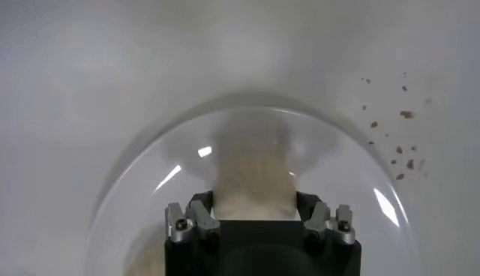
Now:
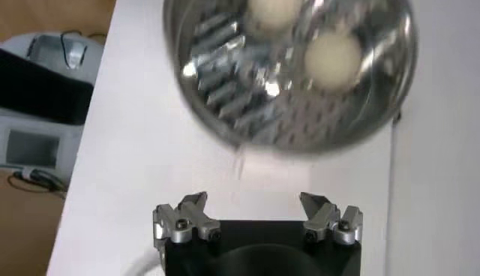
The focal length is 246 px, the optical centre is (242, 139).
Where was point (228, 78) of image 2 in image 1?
out of view
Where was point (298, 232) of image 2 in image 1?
on the gripper
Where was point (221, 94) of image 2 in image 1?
out of view
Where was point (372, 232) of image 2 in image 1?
out of view
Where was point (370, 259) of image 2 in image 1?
out of view
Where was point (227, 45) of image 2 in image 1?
out of view
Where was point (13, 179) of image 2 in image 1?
out of view
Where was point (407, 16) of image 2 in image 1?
out of view
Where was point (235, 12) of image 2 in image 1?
out of view
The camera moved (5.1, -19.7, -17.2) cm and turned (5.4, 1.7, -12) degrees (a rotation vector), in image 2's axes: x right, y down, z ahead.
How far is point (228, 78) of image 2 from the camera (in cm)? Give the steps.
Match in image 1: out of view, so can't triangulate
Depth ≈ 33.2 cm
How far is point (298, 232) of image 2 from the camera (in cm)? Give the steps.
Match in image 1: it moves with the camera, so can't triangulate
Depth ≈ 15.6 cm
